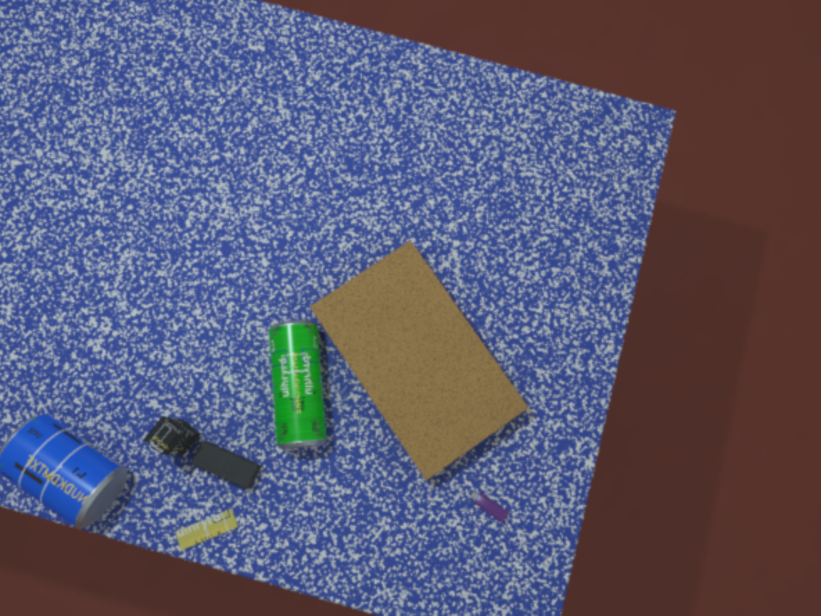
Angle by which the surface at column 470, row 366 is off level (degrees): 0 degrees
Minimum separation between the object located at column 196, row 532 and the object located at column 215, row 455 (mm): 27 millimeters
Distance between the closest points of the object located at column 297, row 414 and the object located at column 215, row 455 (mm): 29 millimeters
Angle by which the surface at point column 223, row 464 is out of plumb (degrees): 90 degrees
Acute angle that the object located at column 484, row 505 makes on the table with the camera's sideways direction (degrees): 35 degrees
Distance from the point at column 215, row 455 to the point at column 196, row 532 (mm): 85 millimeters
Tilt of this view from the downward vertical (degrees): 11 degrees
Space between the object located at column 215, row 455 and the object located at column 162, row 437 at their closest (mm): 9 millimeters
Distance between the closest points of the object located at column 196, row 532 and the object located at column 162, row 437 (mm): 73 millimeters
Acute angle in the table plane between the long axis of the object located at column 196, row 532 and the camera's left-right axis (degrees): 22 degrees
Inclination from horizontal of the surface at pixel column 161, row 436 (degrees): 0 degrees
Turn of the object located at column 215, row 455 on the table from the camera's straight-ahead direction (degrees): 64 degrees
